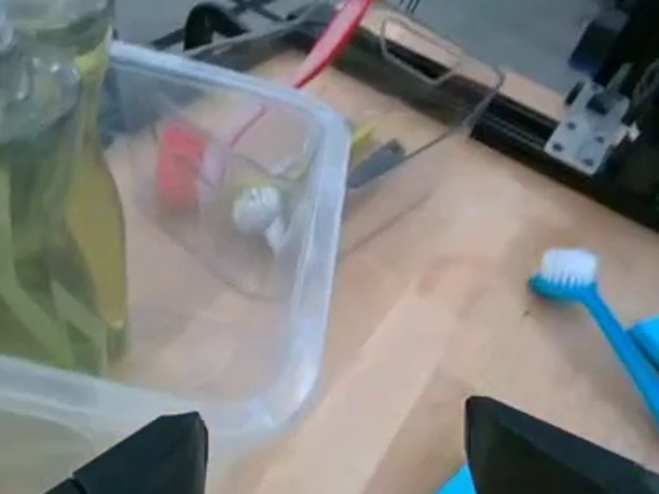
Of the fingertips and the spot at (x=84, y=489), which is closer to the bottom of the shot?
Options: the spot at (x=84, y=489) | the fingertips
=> the spot at (x=84, y=489)
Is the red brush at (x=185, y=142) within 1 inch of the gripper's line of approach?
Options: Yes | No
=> No
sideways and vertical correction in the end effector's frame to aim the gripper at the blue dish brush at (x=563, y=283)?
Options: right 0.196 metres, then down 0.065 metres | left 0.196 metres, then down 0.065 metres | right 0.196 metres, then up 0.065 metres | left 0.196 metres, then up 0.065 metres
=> right 0.196 metres, then down 0.065 metres
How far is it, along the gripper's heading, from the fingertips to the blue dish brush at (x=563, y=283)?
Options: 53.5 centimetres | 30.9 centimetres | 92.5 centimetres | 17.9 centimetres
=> 30.9 centimetres
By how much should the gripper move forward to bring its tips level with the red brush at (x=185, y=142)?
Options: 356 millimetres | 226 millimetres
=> 226 millimetres
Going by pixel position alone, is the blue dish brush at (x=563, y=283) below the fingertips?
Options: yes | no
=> no
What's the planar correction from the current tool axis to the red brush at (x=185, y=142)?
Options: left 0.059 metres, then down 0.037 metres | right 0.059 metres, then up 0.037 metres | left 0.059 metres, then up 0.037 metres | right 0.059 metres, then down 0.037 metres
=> left 0.059 metres, then up 0.037 metres
